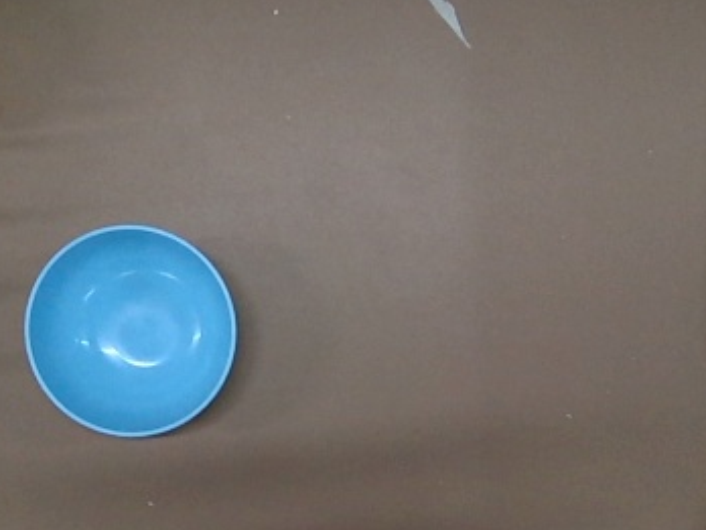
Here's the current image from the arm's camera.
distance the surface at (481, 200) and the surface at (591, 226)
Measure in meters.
0.079 m.
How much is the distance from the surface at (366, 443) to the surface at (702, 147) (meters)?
0.312 m.
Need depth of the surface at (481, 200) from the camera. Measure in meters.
0.559 m.
